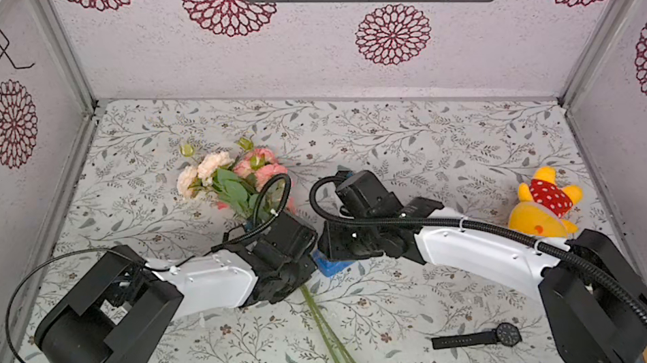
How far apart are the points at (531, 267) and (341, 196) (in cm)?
28.9
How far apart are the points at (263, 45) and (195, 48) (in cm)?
15.6
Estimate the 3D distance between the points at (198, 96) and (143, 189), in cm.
30.0
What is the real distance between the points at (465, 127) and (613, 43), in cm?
36.0
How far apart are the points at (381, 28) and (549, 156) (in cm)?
47.4
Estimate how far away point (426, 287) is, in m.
0.934
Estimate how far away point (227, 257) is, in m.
0.660
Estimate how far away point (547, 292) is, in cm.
48.3
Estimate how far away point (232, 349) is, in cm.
86.5
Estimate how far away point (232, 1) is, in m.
1.073
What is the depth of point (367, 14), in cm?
110.8
